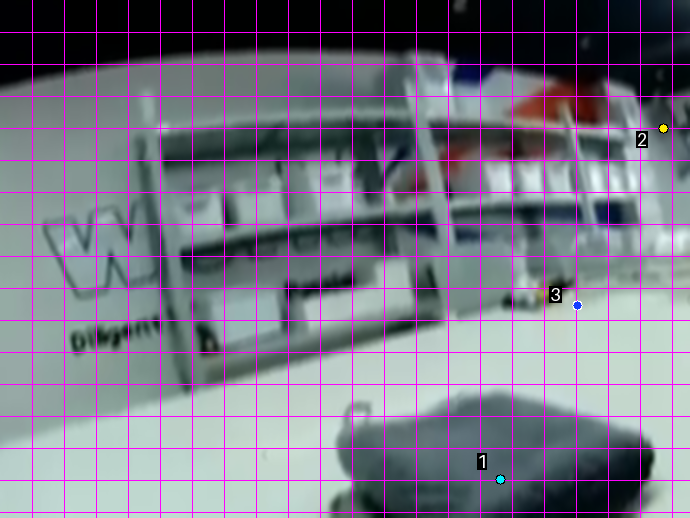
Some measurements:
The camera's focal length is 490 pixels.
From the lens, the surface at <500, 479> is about 248 mm away.
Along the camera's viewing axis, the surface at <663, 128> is 1911 mm out.
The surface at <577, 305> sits 1238 mm from the camera.
